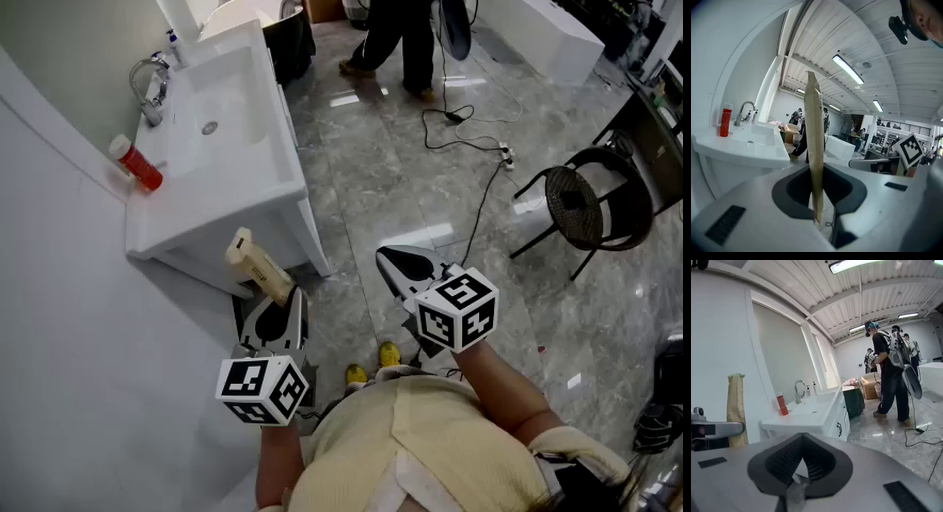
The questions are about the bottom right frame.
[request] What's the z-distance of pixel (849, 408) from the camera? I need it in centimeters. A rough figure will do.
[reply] Approx. 165 cm.
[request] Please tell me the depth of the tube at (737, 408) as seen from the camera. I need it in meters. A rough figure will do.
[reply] Approx. 0.13 m.
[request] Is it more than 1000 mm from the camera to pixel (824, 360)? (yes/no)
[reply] Yes.
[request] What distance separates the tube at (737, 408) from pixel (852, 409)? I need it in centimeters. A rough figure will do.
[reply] Approx. 181 cm.
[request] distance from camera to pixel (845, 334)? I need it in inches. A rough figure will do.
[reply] Approx. 162 in.
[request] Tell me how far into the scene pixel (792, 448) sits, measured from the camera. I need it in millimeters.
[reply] Approx. 77 mm.
